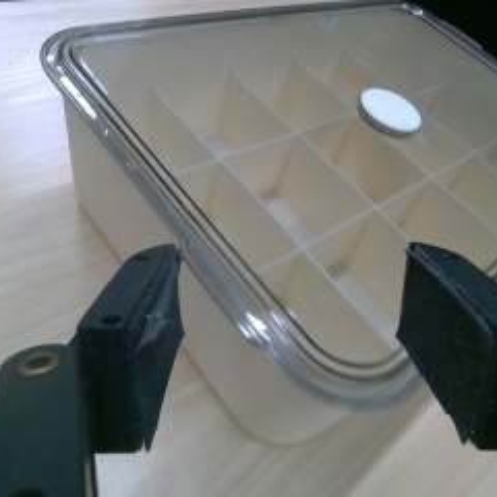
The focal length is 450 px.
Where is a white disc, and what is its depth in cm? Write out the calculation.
Location: (390, 112)
Opposite edges: (361, 96), (416, 129)
Apparent span = √((416 − 361)² + (129 − 96)²) = 64 px
Real span ≈ 3.4 cm
Depth = focal length × real span / apparent span = 450 × 3.4 / 64 = 23.9 cm
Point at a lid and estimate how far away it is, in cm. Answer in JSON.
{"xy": [328, 373], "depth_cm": 13.0}
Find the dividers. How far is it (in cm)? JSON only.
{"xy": [297, 208], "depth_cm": 28.0}
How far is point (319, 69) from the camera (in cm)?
33.8
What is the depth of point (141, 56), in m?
0.229
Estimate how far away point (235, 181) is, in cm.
22.3
